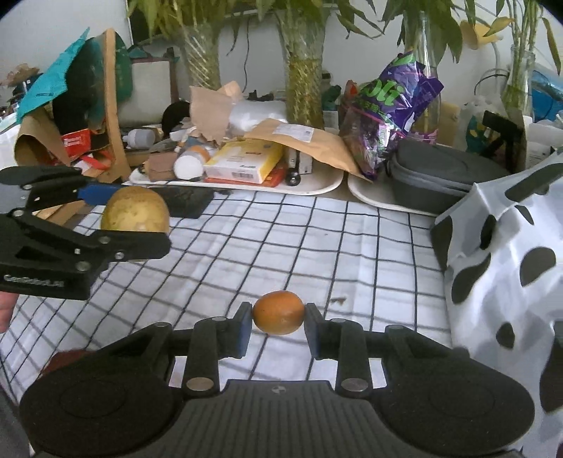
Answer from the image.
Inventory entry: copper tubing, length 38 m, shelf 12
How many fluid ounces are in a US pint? There are 16 US fluid ounces in a US pint.
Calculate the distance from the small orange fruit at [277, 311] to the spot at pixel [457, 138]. Just about 537 millimeters.
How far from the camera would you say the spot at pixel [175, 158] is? It's 439 millimeters away.
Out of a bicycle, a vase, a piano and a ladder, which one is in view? Vase
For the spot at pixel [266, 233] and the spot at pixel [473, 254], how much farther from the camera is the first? Depth difference is 108 millimeters.
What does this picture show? Two black robot grippers are at work over a table with a white checked cloth, with round orange-coloured fruit at their fingers and assorted clutter at the back.
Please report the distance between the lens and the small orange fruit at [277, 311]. It's about 138 millimeters away.
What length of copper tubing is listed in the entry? 38 m
